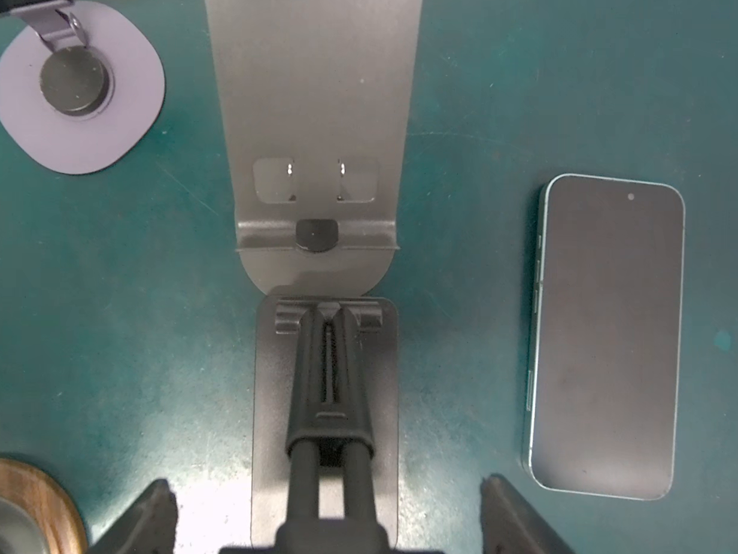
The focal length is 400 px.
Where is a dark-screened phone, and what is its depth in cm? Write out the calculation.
Pixel: (605, 334)
Opposite edges: (531, 333), (679, 340)
Apparent size = √((679 - 531)² + (340 - 333)²) = 148 px
Actual size ≈ 7.7 cm
Depth = focal length × actual size / apparent size = 400 × 7.7 / 148 = 20.8 cm
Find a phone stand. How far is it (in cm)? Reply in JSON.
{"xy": [312, 109], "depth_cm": 12.7}
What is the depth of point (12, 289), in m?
0.205
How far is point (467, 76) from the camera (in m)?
0.219
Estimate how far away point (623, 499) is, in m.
0.205
